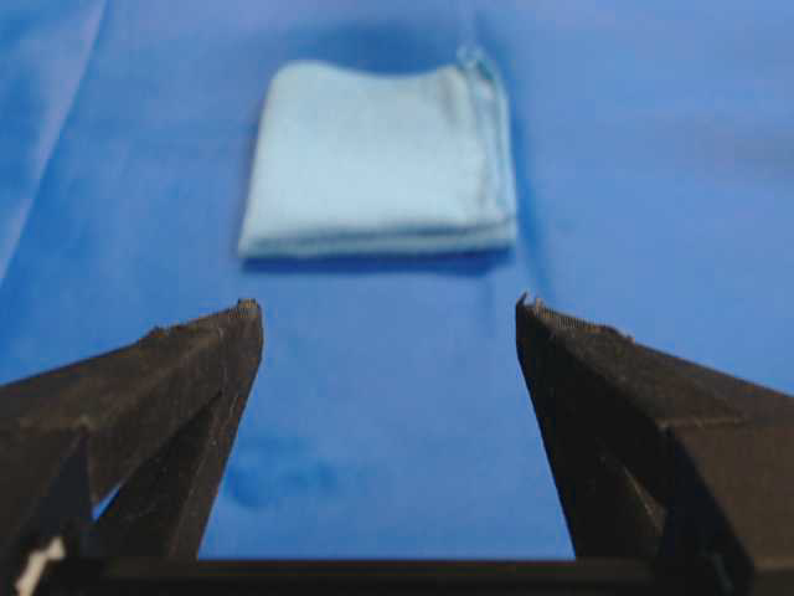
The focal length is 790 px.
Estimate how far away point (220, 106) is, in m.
0.505
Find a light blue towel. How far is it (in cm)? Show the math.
Pixel: (379, 160)
Endpoints: (252, 162), (510, 152)
Apparent size = sqrt((510 - 252)^2 + (162 - 152)^2) = 258 px
Physical size: about 14.7 cm
Depth = focal length * physical size / apparent size = 790 * 14.7 / 258 = 45.0 cm
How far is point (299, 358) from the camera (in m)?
0.383
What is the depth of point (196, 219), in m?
0.442
